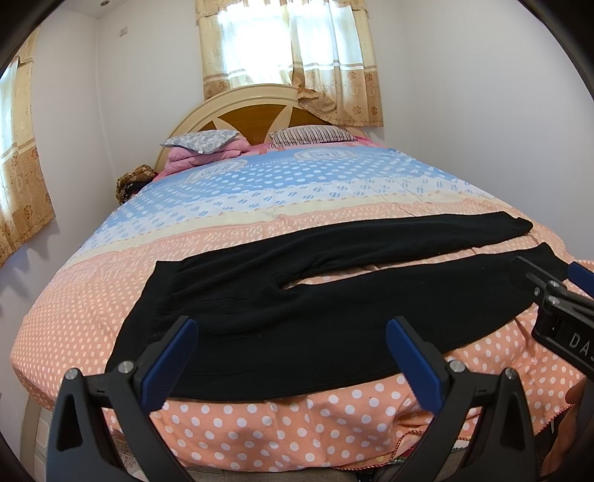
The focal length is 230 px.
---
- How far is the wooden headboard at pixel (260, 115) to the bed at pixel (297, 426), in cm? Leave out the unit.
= 194.1
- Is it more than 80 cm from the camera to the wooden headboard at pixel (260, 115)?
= Yes
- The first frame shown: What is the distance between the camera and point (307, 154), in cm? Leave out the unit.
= 116.7
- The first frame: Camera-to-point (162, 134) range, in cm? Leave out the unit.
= 157.0
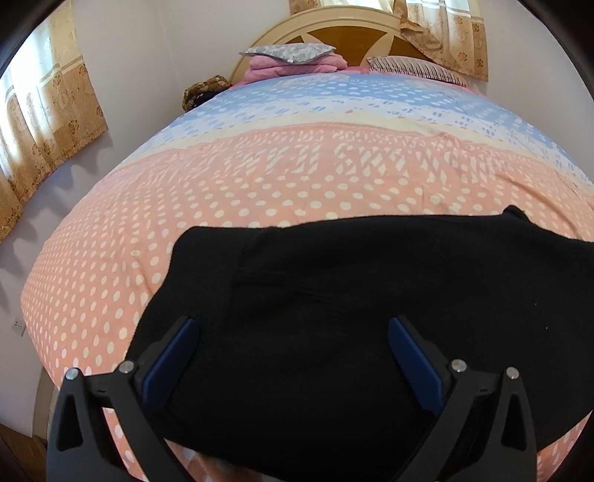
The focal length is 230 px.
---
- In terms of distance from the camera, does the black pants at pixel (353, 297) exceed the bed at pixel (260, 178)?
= No
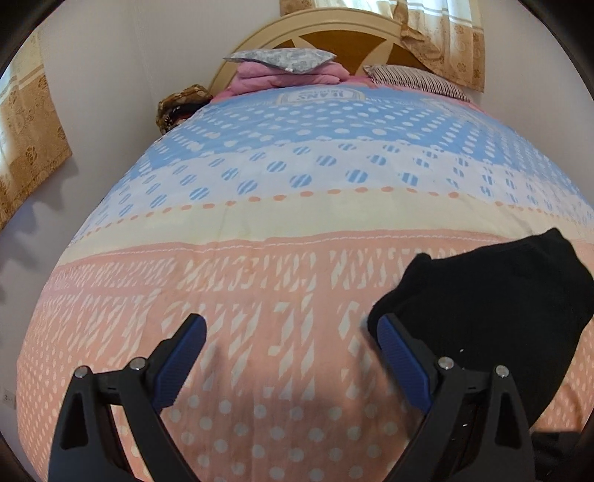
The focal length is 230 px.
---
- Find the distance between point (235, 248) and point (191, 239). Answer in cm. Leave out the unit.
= 5.9
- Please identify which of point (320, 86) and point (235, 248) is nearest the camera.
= point (235, 248)
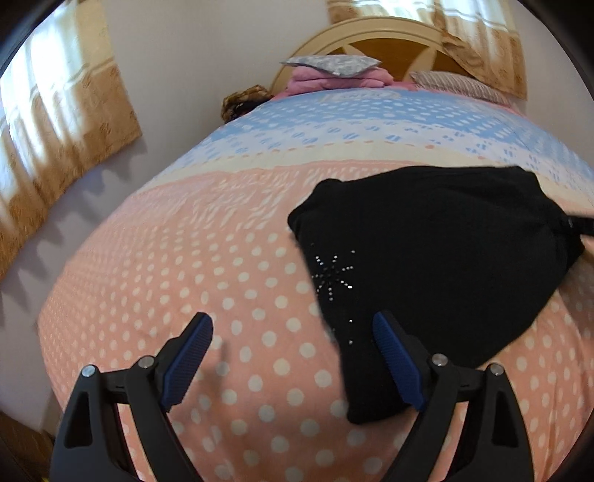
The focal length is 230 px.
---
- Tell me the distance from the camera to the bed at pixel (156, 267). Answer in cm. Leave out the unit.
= 20.4
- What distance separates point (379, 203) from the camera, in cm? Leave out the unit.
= 15.6
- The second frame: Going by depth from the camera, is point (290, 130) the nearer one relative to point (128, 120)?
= Yes
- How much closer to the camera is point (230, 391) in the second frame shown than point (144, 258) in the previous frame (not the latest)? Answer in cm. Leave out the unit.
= 13.3
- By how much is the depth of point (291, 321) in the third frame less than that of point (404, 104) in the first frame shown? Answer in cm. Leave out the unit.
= 145.9
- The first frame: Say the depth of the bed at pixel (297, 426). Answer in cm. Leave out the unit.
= 17.1
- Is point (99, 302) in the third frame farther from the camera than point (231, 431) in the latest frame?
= Yes
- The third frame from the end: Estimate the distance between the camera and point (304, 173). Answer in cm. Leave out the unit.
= 21.9
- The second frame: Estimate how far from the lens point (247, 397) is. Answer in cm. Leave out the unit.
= 8.3
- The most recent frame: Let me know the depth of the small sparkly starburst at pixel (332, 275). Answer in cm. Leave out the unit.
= 13.5
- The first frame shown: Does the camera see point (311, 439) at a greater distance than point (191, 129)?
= No
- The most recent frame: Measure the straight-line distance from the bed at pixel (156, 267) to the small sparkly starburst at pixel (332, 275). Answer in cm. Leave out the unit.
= 17.6
